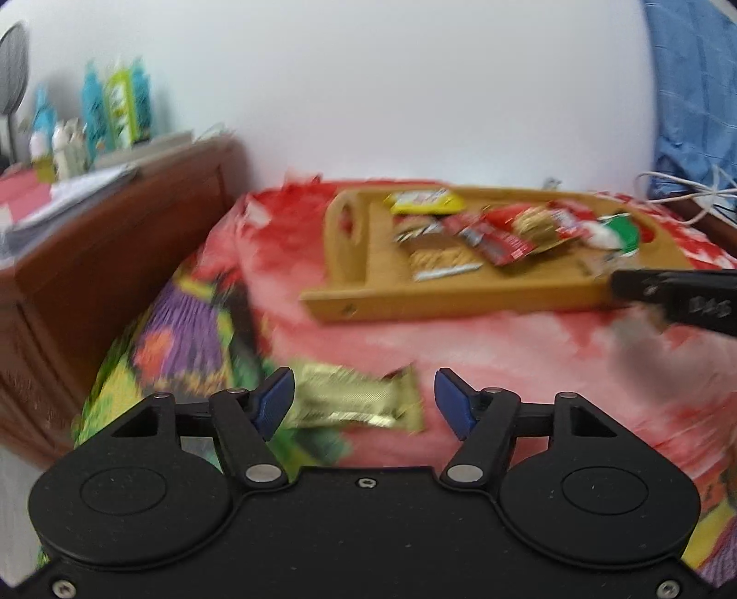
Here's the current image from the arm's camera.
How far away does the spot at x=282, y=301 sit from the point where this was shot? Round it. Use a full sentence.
The camera is separated from the spot at x=282, y=301 by 0.26 m.
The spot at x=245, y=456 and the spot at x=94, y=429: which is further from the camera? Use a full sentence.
Checking the spot at x=245, y=456 against the spot at x=94, y=429, the farther from the camera turns out to be the spot at x=94, y=429.
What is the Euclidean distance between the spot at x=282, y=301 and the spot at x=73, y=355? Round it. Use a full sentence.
The real-world distance between the spot at x=282, y=301 and the spot at x=73, y=355 is approximately 0.19 m.
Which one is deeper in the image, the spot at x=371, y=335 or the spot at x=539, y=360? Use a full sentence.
Between the spot at x=539, y=360 and the spot at x=371, y=335, the more distant from the lens is the spot at x=371, y=335.
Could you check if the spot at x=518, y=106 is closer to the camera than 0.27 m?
no
